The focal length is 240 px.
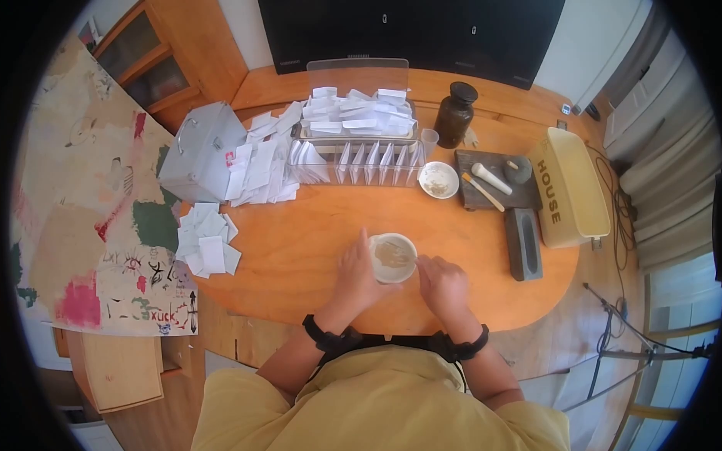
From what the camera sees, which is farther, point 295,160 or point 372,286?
point 295,160

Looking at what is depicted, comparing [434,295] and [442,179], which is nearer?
[434,295]

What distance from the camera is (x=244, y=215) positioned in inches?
20.98

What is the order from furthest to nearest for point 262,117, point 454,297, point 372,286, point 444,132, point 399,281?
1. point 262,117
2. point 444,132
3. point 399,281
4. point 372,286
5. point 454,297

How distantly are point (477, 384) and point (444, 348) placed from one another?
96 mm

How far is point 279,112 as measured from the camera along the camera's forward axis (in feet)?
2.041

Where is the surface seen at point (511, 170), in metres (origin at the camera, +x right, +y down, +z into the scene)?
(0.345, -0.128, 0.456)

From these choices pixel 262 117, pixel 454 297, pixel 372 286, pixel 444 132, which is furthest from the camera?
pixel 262 117

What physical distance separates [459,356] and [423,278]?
0.161 metres

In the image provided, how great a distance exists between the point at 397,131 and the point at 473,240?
0.292 m

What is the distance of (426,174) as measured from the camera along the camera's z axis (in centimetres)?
53.0

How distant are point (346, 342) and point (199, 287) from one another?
1.343 feet

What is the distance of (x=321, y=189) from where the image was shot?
1.764 feet

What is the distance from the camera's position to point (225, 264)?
490 mm

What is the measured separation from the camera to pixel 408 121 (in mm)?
464

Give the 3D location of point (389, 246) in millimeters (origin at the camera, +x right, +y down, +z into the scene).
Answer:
(58, 42, 475)

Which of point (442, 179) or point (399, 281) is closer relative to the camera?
point (399, 281)

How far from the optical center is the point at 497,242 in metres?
0.477

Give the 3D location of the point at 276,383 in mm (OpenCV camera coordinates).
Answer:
(-136, 247, 295)

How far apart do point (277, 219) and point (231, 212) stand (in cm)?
13.5

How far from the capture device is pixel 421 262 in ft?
1.235

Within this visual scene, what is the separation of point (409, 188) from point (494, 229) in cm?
22.0

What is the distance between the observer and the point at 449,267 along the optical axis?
0.345 metres
